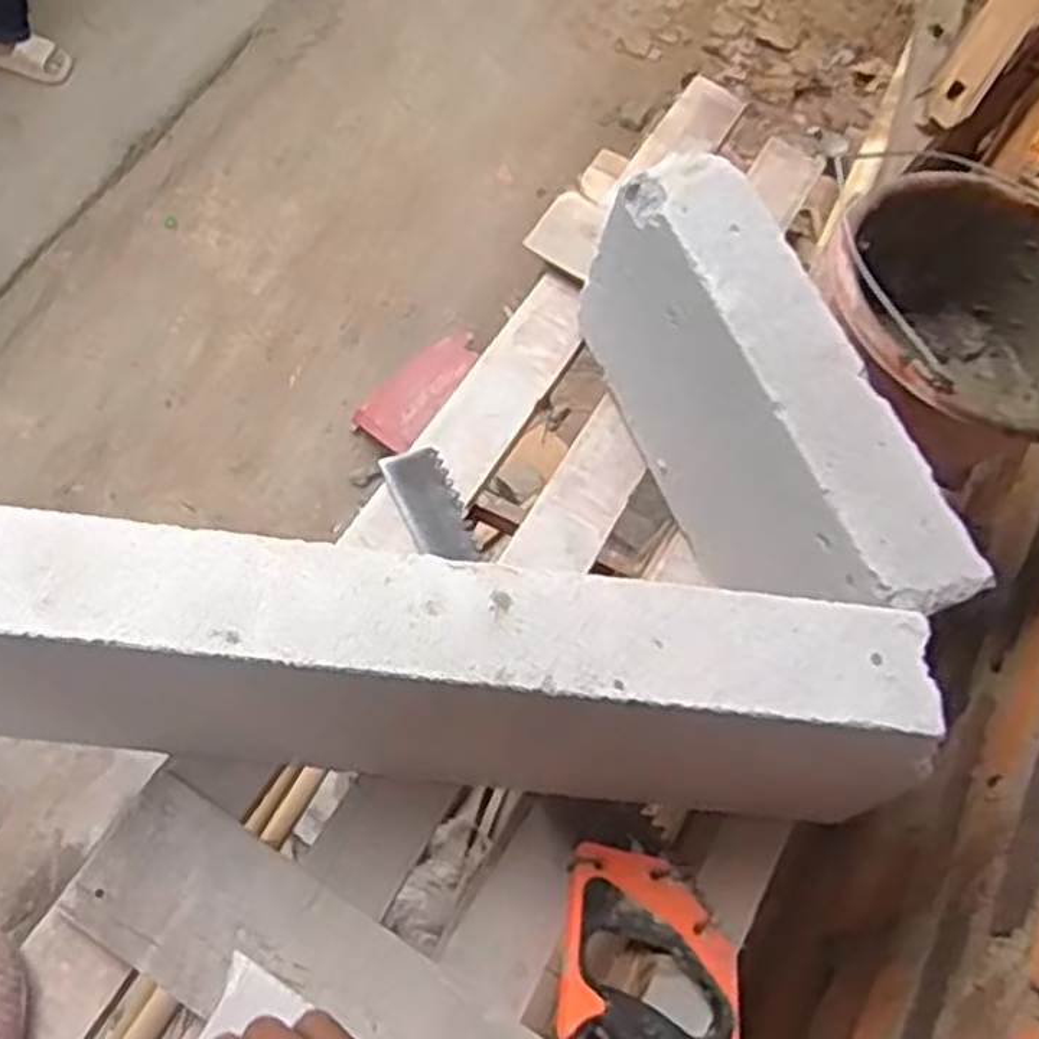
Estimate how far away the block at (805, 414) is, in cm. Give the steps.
Endpoints: (647, 168), (925, 615)
Physical size ≈ 38.8 cm
Size in pixels = √((925 - 647)² + (615 - 168)²) = 526 px
Focal length ≈ 1000 px
Distance = focal length × physical size / size in pixels = 1000 × 38.8 / 526 = 73.8 cm
